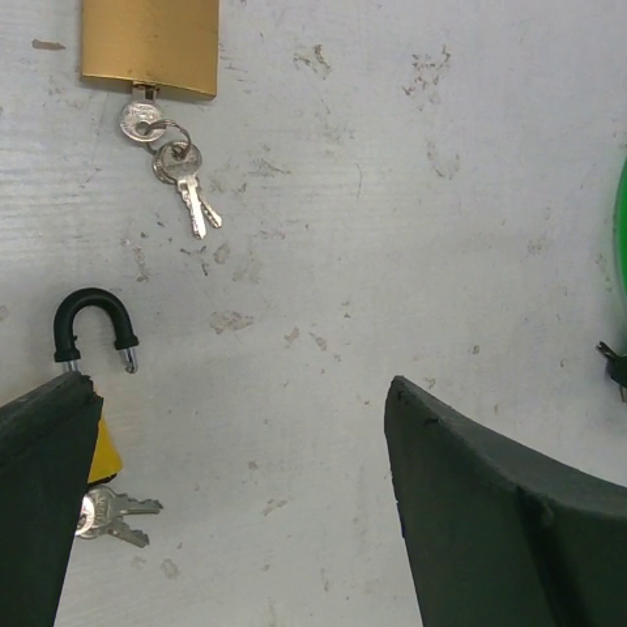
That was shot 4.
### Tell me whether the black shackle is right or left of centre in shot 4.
Left

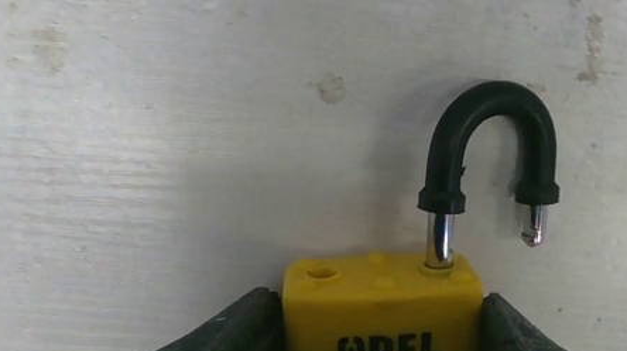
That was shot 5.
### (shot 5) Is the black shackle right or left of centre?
Right

